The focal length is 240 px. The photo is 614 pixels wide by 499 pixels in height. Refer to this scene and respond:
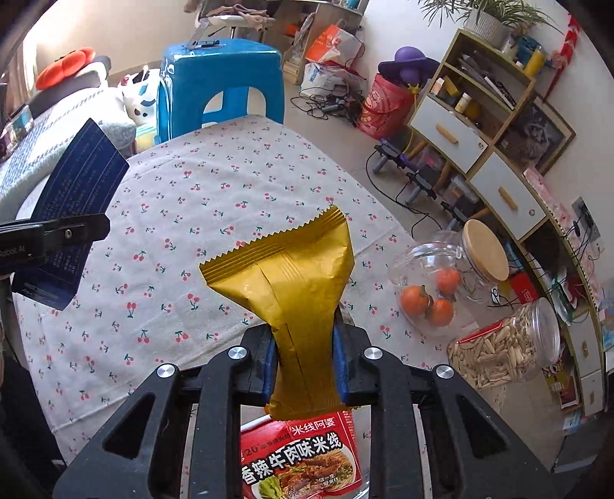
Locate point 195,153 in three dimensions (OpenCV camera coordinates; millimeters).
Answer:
(-207, -181, 379)

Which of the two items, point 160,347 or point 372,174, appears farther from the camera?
point 372,174

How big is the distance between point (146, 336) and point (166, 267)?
0.092 m

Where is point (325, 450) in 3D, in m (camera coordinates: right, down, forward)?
(0.015, 0.161, 0.141)

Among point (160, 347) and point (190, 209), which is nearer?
point (160, 347)

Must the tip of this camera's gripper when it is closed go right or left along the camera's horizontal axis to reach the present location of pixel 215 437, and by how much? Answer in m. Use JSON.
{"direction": "left", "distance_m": 0.024}

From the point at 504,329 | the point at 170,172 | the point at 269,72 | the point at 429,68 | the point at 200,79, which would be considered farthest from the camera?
the point at 429,68

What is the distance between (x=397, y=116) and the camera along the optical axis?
1076 mm

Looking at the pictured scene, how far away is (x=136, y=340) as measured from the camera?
205 millimetres

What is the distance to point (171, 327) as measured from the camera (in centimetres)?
22.7

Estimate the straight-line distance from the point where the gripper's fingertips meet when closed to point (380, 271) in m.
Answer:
0.234

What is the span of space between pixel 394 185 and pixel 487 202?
0.467m

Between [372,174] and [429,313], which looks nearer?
[429,313]

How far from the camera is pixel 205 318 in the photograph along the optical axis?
24.4cm

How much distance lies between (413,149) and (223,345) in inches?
49.19

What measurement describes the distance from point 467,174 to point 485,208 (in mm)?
186

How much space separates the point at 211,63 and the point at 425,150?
107.6 cm

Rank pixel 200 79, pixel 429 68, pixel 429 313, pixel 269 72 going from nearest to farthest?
pixel 429 313, pixel 200 79, pixel 269 72, pixel 429 68

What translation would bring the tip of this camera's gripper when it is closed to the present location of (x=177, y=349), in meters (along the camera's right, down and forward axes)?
(-0.144, 0.072, 0.087)

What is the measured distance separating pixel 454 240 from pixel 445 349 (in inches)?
6.81

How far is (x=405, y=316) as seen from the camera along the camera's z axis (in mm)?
310

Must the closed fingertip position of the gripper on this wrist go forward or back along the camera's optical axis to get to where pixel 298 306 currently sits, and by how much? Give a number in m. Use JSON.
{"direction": "back", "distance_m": 0.032}

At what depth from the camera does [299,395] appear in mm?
95

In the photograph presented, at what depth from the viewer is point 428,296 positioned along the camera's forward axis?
0.970 feet

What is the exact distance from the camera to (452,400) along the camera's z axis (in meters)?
0.051

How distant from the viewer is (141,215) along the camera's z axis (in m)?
0.288

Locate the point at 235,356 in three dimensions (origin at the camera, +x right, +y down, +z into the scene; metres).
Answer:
(-0.026, 0.038, 0.077)
